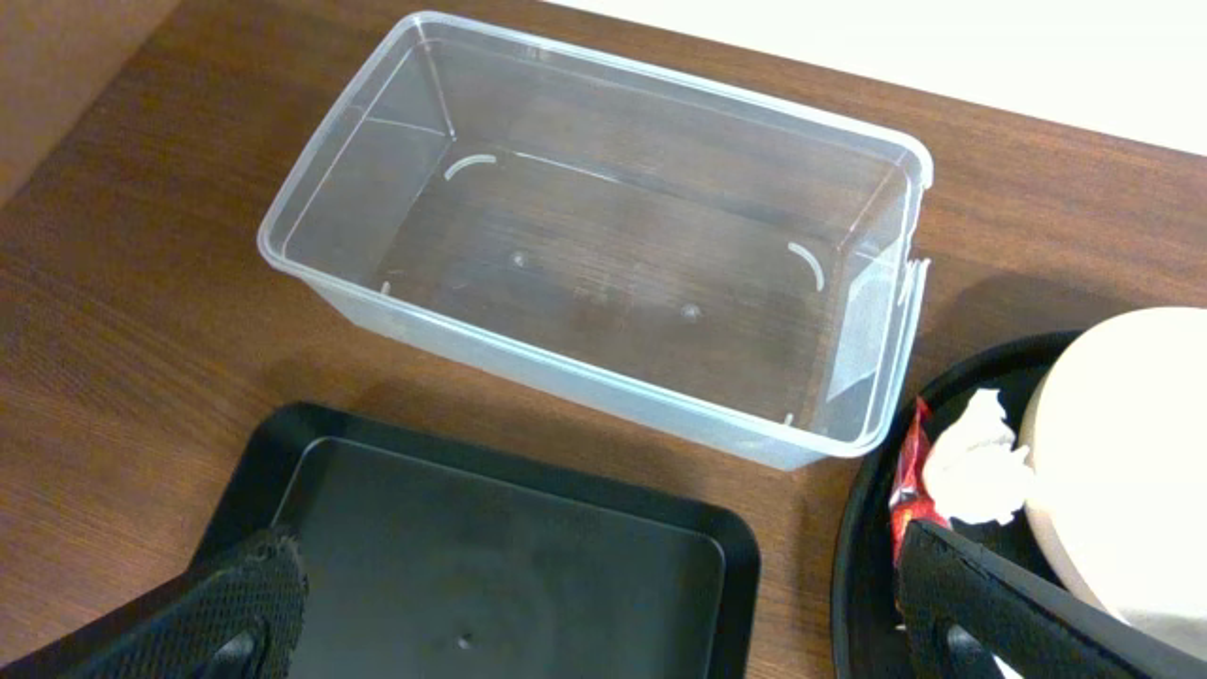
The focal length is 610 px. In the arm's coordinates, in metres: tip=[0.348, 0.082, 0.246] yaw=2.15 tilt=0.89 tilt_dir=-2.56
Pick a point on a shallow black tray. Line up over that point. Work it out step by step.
Shallow black tray: pixel (504, 566)
Where the gripper would land: (603, 604)
Error right in the picture ~ -0.054 m
Error up in the picture ~ 0.018 m
Picture right, in the arm's axes = (cos(yaw), sin(yaw)) = (cos(2.15), sin(2.15)) = (-0.547, 0.837)
Picture up, in the arm's axes = (-sin(yaw), cos(yaw)) = (-0.837, -0.547)
Move = error right * picture right + error up * picture up = -0.054 * (-0.547, 0.837) + 0.018 * (-0.837, -0.547) = (0.014, -0.055) m
New position = tip + move = (0.348, 0.082) + (0.014, -0.055) = (0.362, 0.027) m
Distance to move = sqrt(0.014**2 + (-0.055)**2) = 0.057 m
Lined up before the move (within 0.02 m)? 0.057 >= 0.02, so no
